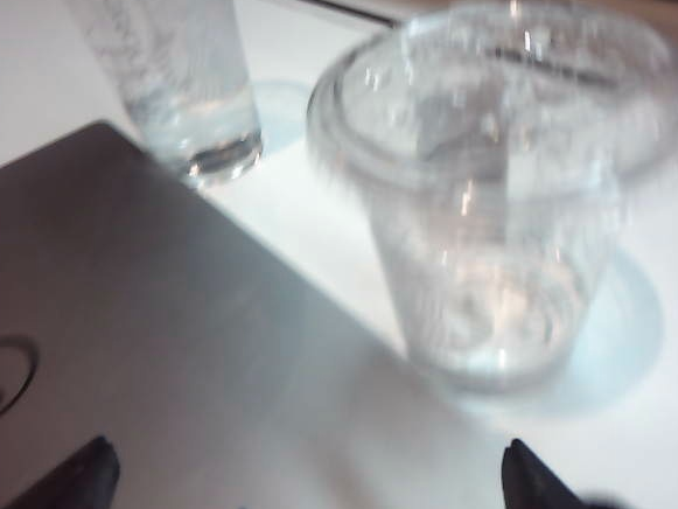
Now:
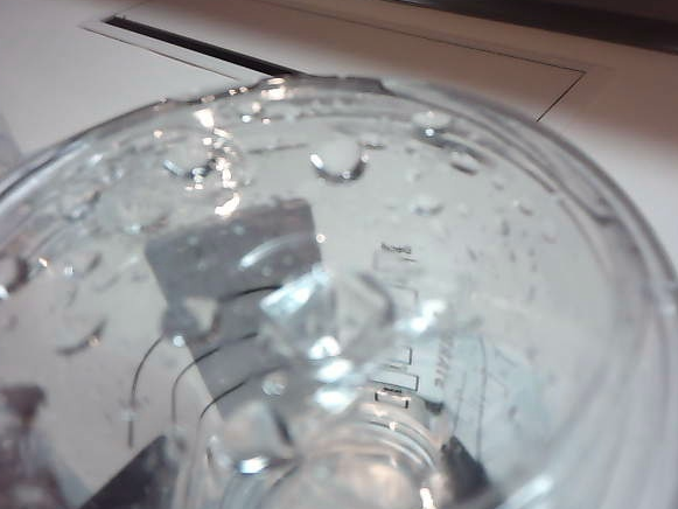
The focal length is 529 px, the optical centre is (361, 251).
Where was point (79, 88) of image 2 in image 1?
[260, 43]
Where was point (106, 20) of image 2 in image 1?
out of view
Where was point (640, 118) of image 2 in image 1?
out of view
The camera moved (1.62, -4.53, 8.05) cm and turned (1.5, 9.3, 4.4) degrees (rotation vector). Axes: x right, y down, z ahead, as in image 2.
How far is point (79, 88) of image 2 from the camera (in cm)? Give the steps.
Match in image 1: (260, 43)
Lens distortion: small
Without the rotation = (260, 43) rotated by (-1.5, -9.3, -4.4) degrees = (153, 61)
Parallax in x = 153 - 79 = 74 px
Pixels from centre = 153 - 361 = -208 px
Depth = (focal length * move right - pixels from centre * move ahead) / parallax = (529 * 1.62 - (-208) * 8.05) / 74 = (856.98 - (-1674.4)) / 74 = 2531.38 / 74 = 34.2 cm
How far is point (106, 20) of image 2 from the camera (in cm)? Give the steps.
Match in image 1: out of view, so can't triangulate
Depth by eye ~ 44.3 cm
